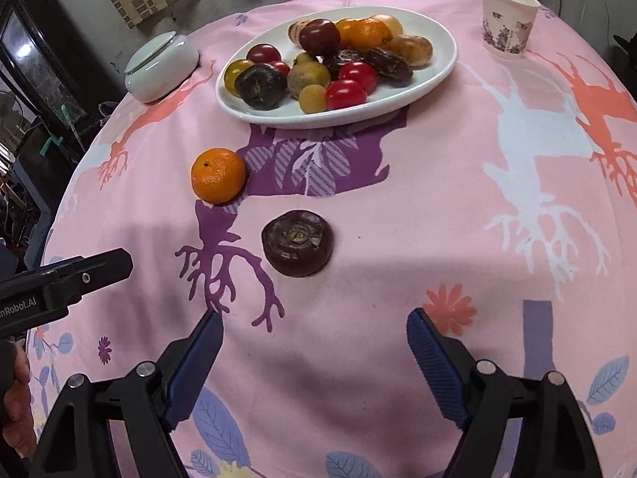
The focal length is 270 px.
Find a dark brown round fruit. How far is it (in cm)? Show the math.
Position in the image: (297, 243)
Endpoints: (264, 253), (333, 234)
Span in pixels = sqrt((333 - 264)^2 + (253 - 234)^2) = 72 px
True span ≈ 4.3 cm
Distance from the camera = focal length * true span / span in pixels = 270 * 4.3 / 72 = 16.1 cm
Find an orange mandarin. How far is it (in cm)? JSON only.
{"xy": [217, 175], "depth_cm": 18.9}
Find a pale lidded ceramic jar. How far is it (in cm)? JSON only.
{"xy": [160, 66], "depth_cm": 30.4}
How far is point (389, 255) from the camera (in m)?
0.161
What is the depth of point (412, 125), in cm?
19.5
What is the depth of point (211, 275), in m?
0.188
